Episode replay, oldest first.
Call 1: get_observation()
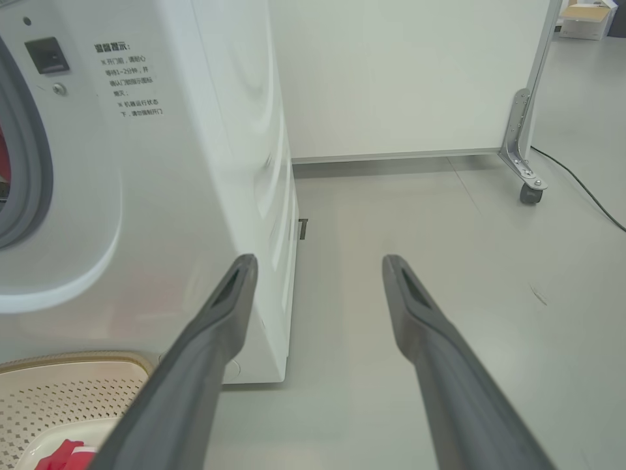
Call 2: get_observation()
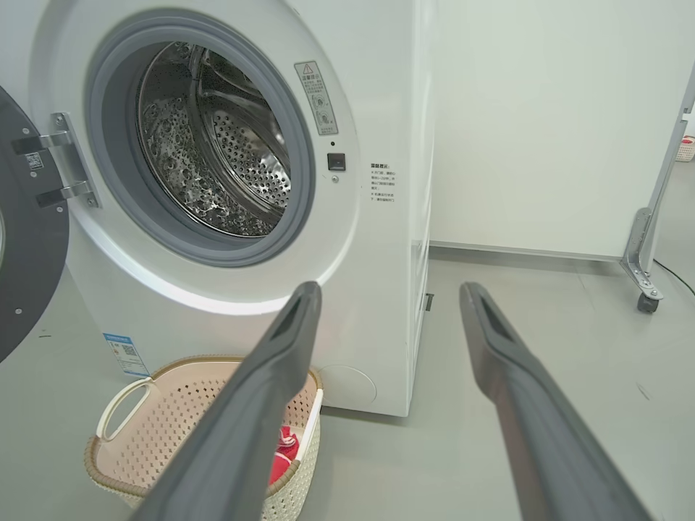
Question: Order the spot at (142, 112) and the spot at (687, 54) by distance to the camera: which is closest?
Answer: the spot at (142, 112)

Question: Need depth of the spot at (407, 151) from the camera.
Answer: about 40.7 cm

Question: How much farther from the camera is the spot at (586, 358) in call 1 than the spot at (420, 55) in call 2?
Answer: 8.9 cm

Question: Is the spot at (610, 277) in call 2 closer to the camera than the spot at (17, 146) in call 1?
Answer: no

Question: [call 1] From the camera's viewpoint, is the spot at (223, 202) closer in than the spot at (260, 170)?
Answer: yes

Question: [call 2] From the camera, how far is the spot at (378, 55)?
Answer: about 37.5 cm

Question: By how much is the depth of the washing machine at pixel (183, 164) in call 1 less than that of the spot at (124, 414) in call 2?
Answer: 29.3 cm

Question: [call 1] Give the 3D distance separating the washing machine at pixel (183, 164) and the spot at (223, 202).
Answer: about 4.3 cm

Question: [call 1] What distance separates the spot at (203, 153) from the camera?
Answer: about 24.3 cm

